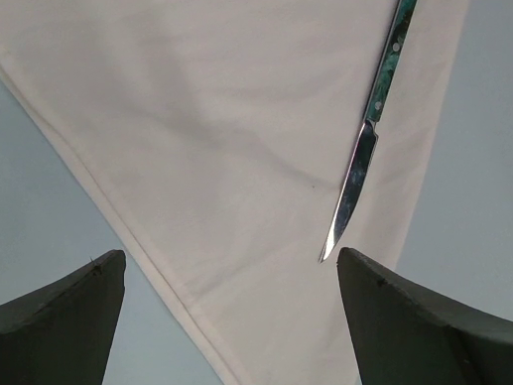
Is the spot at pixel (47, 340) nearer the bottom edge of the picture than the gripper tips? yes
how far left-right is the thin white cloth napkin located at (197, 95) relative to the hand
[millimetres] 24 to the left
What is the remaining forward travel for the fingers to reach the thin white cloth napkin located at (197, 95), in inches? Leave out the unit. 6.0
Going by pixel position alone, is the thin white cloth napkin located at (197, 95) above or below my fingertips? above
